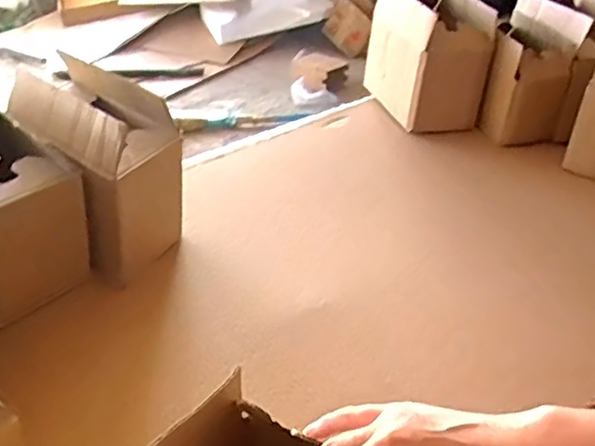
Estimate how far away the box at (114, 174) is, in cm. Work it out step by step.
Opposite edges: (59, 52), (169, 249)
True size ≈ 29.6 cm
Size in the image = √((169 - 59)² + (249 - 52)²) = 226 px
Focal length ≈ 630 px
Depth = focal length · true size / size in the image = 630 · 29.6 / 226 = 82.5 cm
